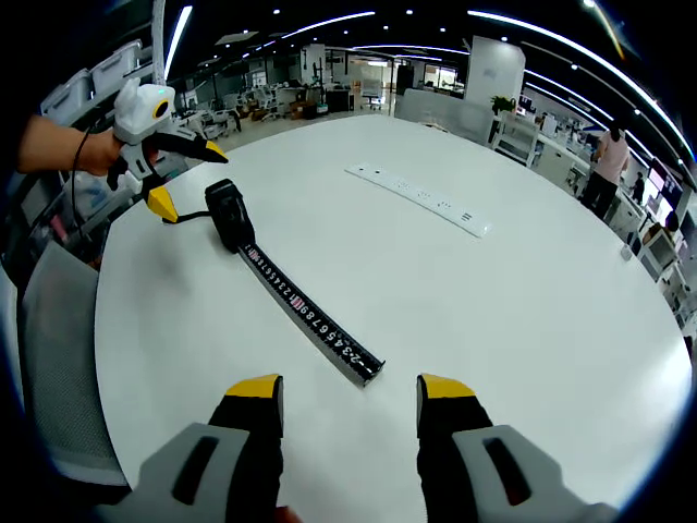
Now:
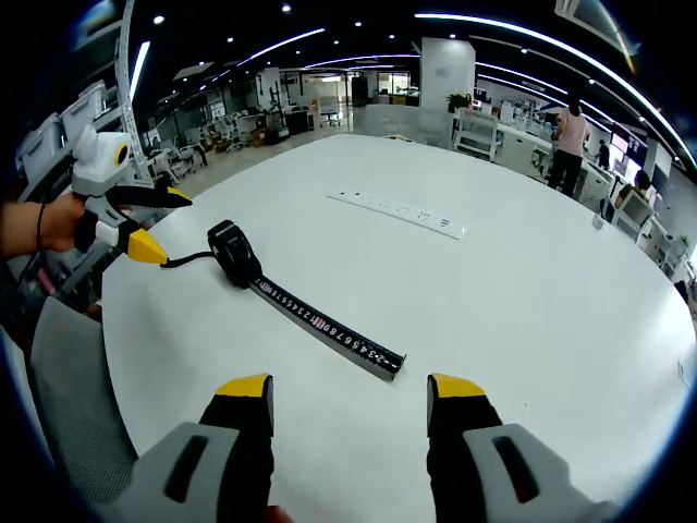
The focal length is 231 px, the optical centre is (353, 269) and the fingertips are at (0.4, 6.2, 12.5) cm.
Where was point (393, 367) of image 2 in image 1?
[367, 371]
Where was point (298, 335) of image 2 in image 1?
[275, 311]
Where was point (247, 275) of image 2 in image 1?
[238, 239]
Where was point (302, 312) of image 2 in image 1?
[283, 287]
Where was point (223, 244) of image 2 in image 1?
[216, 202]
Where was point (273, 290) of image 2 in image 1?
[260, 259]
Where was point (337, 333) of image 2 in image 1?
[313, 319]
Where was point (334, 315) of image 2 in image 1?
[318, 297]
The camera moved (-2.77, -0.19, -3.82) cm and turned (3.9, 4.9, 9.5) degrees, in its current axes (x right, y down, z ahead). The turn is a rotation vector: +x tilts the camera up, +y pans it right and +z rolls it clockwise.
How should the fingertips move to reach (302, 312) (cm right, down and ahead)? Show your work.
In image 1: (283, 287)
Lens distortion: small
Corrected for the turn = (283, 287) rotated by (-3.9, -4.9, -9.5) degrees = (266, 317)
Parallax in x = 266 − 302 = -36 px
Pixels from centre = 266 − 353 = -87 px
Depth = (focal length × move right − pixels from centre × move ahead) ÷ parallax = (231 × (-2.77) − (-87) × (-3.82)) ÷ (-36) = (-639.87 − 332.34) ÷ (-36) = -972.21 ÷ (-36) = 27.0 cm
Right of the camera ≈ -6.1 cm
Down from the camera ≈ 5.1 cm
Offset = (right, down, depth) − fingertips = (-6.1, 5.1, 27.0) − (0.4, 6.2, 12.5) = (-6.5, -1.1, 14.5) cm
Would the fingertips close on that exact spot? no
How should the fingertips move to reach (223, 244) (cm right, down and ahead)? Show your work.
In image 1: (216, 202)
Lens distortion: too large to triangulate
Depth by eye ≈ 27.3 cm
Right of the camera ≈ -17.3 cm
Down from the camera ≈ -3.3 cm
Offset = (right, down, depth) − fingertips = (-17.3, -3.3, 27.3) − (0.4, 6.2, 12.5) = (-17.7, -9.5, 14.8) cm
Would the fingertips close on that exact spot? no
